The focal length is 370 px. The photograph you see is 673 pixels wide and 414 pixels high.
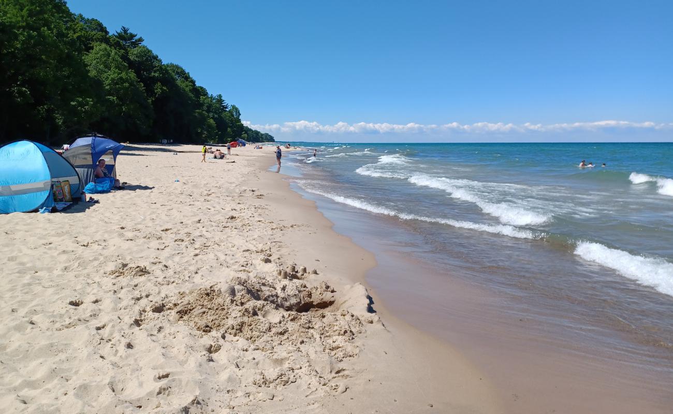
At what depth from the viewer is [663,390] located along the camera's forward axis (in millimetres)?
3660

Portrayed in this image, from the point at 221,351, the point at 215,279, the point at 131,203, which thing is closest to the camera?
the point at 221,351

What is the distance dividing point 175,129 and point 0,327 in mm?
61813

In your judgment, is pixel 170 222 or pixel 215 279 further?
pixel 170 222

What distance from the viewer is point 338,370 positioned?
3559 millimetres

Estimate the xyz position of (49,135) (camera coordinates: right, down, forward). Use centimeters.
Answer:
(-2268, -562, 2894)

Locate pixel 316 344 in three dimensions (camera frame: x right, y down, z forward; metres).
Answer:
(-0.21, 1.49, 3.95)

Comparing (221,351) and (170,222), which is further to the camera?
(170,222)

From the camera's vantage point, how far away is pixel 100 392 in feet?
9.87

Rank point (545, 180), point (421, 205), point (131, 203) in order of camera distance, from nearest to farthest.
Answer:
point (131, 203)
point (421, 205)
point (545, 180)

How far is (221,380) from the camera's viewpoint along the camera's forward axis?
10.8ft

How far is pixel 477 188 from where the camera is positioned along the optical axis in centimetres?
1878

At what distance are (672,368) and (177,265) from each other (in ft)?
21.5

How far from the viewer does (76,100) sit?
25.7 metres

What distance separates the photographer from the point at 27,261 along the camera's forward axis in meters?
5.57

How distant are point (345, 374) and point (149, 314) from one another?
2.40 meters

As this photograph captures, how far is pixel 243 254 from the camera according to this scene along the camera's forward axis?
6.56 metres

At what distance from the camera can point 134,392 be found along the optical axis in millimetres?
3061

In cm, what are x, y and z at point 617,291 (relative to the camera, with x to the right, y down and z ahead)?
(468, 140, 611)

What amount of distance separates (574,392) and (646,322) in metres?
2.49

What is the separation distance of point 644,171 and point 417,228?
30275mm

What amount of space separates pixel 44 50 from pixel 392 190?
22.8 m
